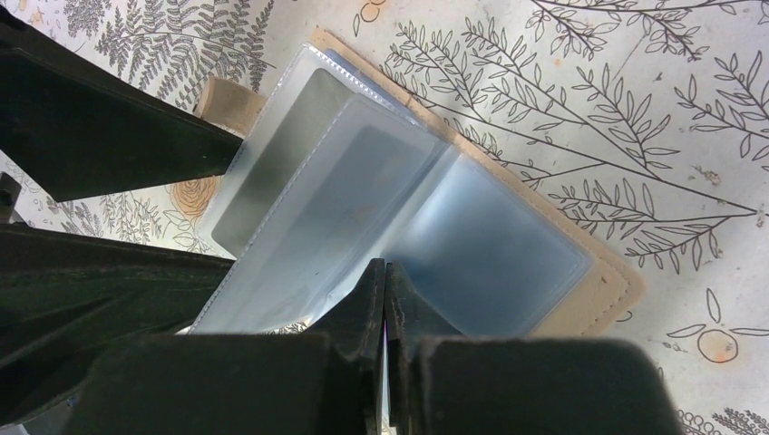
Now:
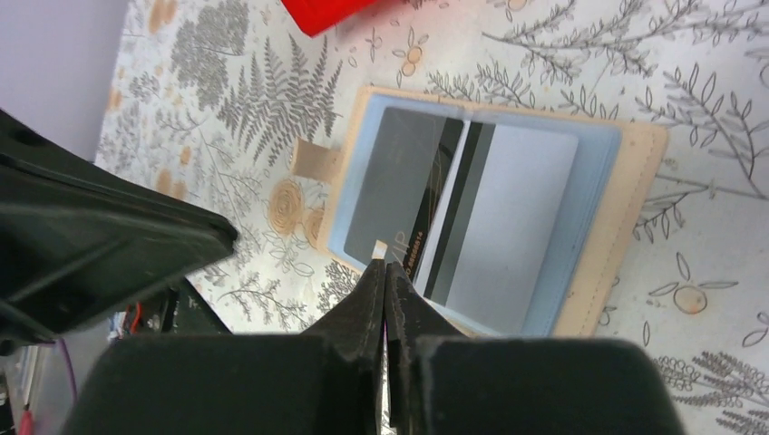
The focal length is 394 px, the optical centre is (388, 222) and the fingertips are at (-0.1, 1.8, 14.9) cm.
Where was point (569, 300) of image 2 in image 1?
[565, 319]
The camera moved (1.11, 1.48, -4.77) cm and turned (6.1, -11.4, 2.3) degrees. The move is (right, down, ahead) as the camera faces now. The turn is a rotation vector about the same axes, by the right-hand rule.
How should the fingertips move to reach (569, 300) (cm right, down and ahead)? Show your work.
Match in image 1: (565, 319)
Lens distortion: small
With the camera's turn undone = (565, 319) rotated by (-6.1, 11.4, -2.3) degrees = (684, 370)
Shift in x = 684 - 569 = 115 px
Pixels from centre = 684 - 388 = 296 px
Depth = (focal length * move right - pixels from centre * move ahead) / shift = (394 * 1.11 - 296 * (-4.77)) / 115 = (437.34 - (-1411.92)) / 115 = 1849.26 / 115 = 16.1 cm
Right of the camera = (x - centre x) * depth / focal length = (569 - 388) * 16.1 / 394 = 7.4 cm
Down from the camera = (y - centre y) * depth / focal length = (300 - 222) * 16.1 / 394 = 3.2 cm
From the fingertips = (right, down, depth) - fingertips = (7.4, 3.2, 16.1) - (-0.1, 1.8, 14.9) = (7.5, 1.4, 1.2) cm
Would the fingertips close on that exact spot? no
